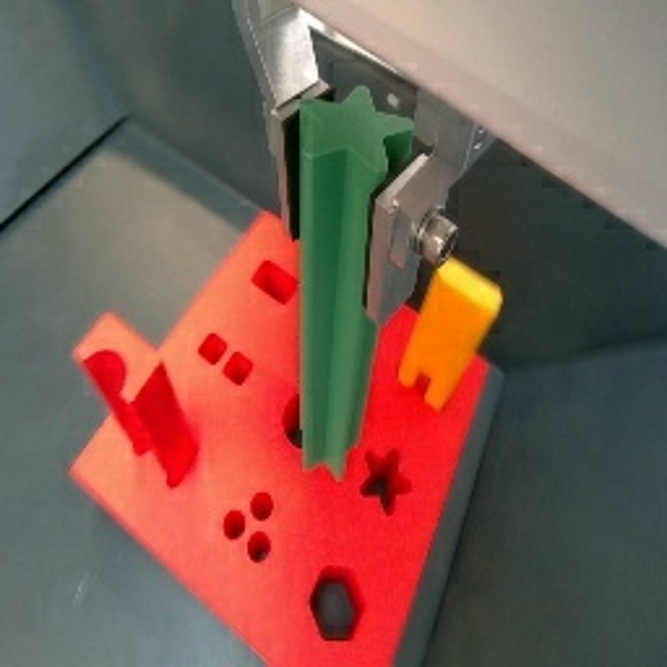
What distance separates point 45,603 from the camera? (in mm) About 286 millimeters
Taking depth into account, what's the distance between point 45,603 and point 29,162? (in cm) About 33.6 centimeters
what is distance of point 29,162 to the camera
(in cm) About 43.0 centimeters
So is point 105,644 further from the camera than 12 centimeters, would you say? Yep
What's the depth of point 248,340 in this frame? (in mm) About 330 millimeters
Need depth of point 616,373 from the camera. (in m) About 0.316 meters
